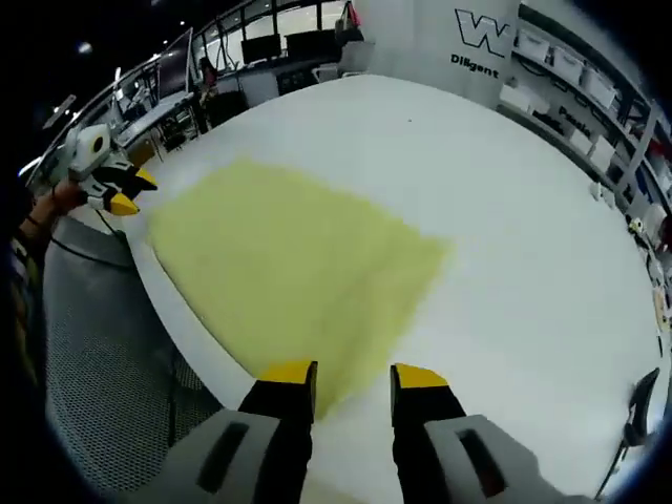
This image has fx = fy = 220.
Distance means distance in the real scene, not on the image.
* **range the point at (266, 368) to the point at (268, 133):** 44.5 centimetres
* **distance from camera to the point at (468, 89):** 71.2 centimetres
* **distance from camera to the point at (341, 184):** 29.1 centimetres
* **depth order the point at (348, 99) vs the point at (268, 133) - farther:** The point at (348, 99)
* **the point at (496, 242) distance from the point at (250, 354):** 30.8 centimetres
